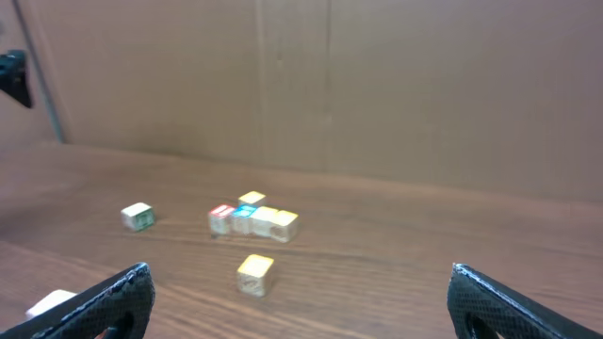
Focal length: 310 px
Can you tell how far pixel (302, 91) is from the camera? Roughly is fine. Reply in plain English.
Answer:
Pixel (302, 91) is at a depth of 0.61 m.
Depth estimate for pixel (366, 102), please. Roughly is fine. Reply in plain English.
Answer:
The camera sees pixel (366, 102) at a depth of 0.57 m.
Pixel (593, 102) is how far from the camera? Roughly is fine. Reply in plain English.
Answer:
The distance between the camera and pixel (593, 102) comes out to 0.46 m.
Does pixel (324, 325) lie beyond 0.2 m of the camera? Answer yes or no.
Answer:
Yes
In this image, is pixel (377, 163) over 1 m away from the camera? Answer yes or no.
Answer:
No
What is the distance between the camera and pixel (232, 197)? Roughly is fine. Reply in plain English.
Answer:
The depth of pixel (232, 197) is 0.56 m.
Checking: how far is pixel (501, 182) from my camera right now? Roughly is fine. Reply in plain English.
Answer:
Pixel (501, 182) sits 0.55 m from the camera.
